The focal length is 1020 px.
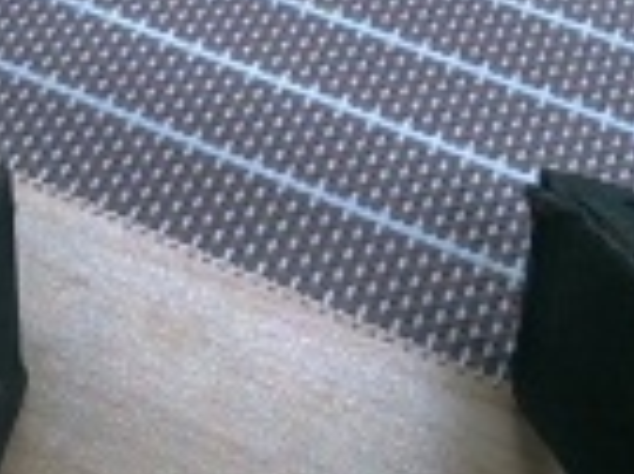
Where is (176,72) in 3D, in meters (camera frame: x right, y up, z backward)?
(-0.018, 0.020, -0.125)

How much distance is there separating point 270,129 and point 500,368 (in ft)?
0.126

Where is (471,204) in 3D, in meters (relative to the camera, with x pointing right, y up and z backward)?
(0.017, 0.004, -0.122)

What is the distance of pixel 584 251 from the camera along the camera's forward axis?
8.8 cm

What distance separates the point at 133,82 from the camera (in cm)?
12.4

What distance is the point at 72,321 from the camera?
108 millimetres

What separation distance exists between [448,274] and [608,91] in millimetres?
34

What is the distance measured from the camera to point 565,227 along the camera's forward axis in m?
0.091

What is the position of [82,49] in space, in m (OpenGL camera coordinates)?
(-0.030, 0.024, -0.125)

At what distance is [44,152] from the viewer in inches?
4.62

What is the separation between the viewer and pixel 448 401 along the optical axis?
110 millimetres

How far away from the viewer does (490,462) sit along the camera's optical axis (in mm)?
107

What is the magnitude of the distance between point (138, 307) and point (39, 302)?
0.035ft

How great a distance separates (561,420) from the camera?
9.5 cm

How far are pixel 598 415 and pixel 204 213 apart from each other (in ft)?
0.164

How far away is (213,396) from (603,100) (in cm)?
6.2

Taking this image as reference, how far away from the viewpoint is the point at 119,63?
0.410ft

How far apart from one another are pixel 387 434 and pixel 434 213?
0.090 ft
